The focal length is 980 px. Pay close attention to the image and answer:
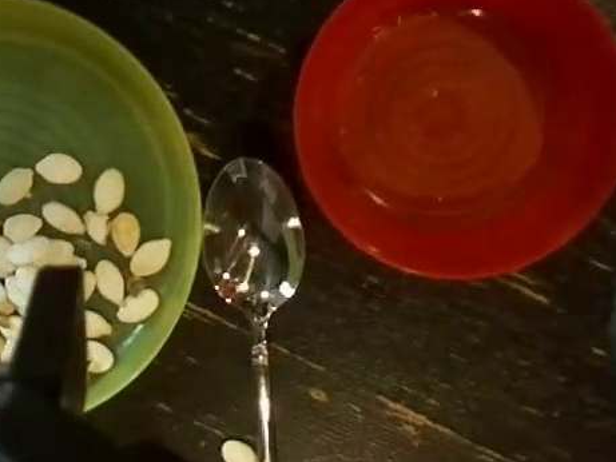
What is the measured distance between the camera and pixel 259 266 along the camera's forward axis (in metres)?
0.398

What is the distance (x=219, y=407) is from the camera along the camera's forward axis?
0.424 m

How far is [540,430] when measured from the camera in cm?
42.5

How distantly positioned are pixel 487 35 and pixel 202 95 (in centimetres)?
11.6

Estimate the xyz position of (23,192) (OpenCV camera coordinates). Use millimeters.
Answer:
(-121, -16, 406)

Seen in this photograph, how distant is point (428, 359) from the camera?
1.383 ft

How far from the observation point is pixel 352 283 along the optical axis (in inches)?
16.44

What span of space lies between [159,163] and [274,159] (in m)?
0.048

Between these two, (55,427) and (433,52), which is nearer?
(55,427)

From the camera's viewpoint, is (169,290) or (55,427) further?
(169,290)

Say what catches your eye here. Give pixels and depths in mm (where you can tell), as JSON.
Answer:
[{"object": "whitish-cream oval grains", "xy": [28, 251]}, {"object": "round red bowl", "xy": [461, 108], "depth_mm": 404}, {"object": "shiny metal spoon", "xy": [253, 228], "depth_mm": 391}]

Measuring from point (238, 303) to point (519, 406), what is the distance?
0.123 meters

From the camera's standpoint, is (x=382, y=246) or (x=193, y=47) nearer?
(x=382, y=246)

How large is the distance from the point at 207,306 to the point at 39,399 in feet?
1.003

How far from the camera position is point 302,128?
0.371 metres

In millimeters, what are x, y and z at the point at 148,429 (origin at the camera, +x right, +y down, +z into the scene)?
(-70, 86, 425)

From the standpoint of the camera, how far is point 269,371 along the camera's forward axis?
16.62 inches

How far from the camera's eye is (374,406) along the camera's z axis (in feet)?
1.392
